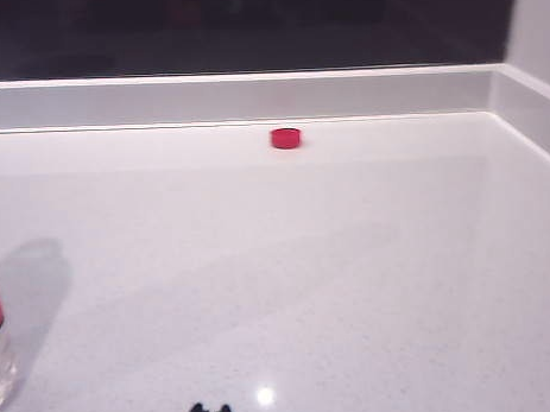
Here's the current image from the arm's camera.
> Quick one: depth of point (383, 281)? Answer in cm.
About 32.9 cm
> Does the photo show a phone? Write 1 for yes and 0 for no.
0
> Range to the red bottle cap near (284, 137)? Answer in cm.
About 54.8 cm
